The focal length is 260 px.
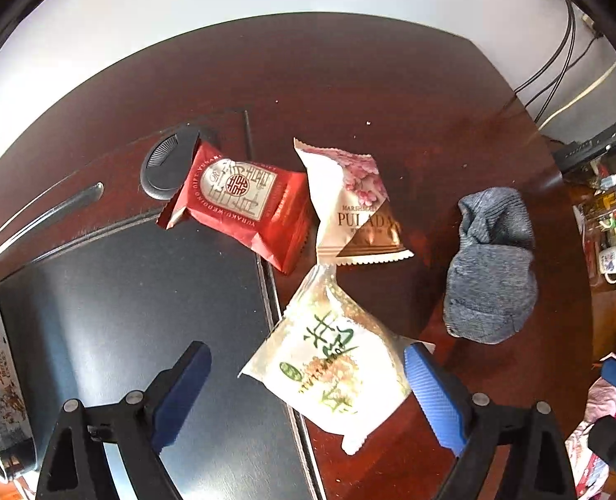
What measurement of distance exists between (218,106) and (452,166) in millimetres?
233

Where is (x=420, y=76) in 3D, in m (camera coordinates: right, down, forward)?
(0.140, -0.221, 0.242)

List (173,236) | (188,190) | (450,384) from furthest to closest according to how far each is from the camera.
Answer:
1. (173,236)
2. (188,190)
3. (450,384)

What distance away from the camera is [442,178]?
0.676 ft

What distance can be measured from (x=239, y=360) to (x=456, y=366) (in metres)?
0.17

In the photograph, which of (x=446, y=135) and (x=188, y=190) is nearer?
(x=188, y=190)

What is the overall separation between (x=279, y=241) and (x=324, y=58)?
0.790 feet

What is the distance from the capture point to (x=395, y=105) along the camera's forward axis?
223mm

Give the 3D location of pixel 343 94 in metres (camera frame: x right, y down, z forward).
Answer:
(0.036, -0.158, 0.221)

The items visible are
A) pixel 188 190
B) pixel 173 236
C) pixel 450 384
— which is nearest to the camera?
pixel 450 384

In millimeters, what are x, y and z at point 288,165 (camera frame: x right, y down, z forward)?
(-15, -69, 198)

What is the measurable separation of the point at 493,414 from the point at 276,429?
0.15 metres

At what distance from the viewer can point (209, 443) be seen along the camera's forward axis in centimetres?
14.4

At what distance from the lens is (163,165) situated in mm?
181

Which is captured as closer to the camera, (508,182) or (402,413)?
(402,413)

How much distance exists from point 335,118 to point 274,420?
256mm

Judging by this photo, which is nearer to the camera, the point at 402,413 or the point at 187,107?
the point at 402,413

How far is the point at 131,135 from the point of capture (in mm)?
201

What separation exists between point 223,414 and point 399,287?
164 mm

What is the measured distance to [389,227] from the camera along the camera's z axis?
14.5cm

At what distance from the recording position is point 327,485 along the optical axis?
14.1 cm

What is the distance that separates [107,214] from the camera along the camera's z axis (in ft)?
0.59

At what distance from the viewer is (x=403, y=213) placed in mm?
195
